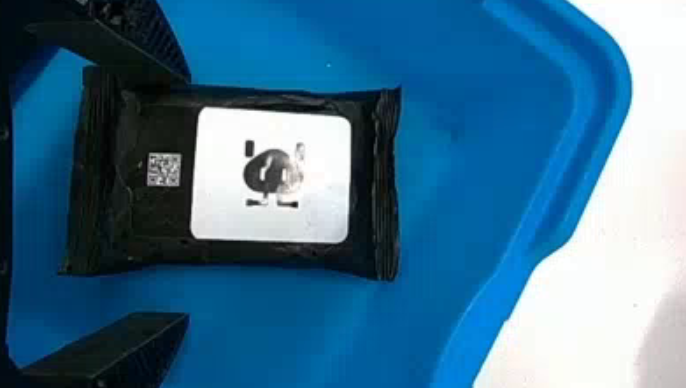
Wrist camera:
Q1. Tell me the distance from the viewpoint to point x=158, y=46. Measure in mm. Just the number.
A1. 137

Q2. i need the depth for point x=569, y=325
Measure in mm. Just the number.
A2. 208

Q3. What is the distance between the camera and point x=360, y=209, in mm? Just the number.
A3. 162

